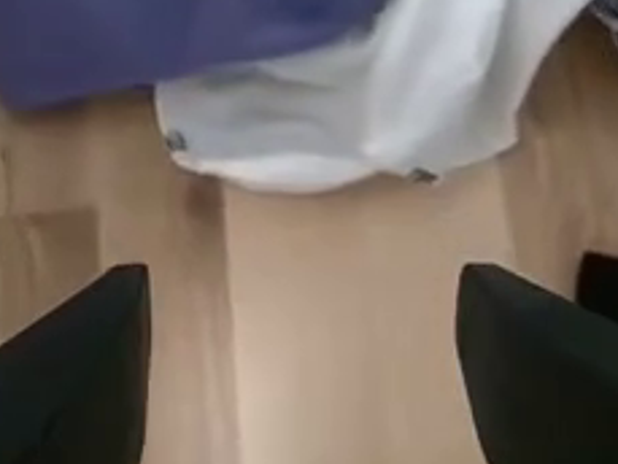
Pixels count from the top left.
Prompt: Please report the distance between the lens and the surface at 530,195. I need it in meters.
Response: About 0.271 meters from the camera.

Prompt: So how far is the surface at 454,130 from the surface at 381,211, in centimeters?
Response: approx 3.5 centimeters

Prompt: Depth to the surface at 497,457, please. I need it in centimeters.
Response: I'd estimate 9.6 centimeters.

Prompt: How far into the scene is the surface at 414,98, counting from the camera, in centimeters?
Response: Maybe 25.3 centimeters.

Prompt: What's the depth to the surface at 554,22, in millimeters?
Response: Around 228 millimeters.

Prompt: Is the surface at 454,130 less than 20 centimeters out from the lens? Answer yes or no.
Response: no

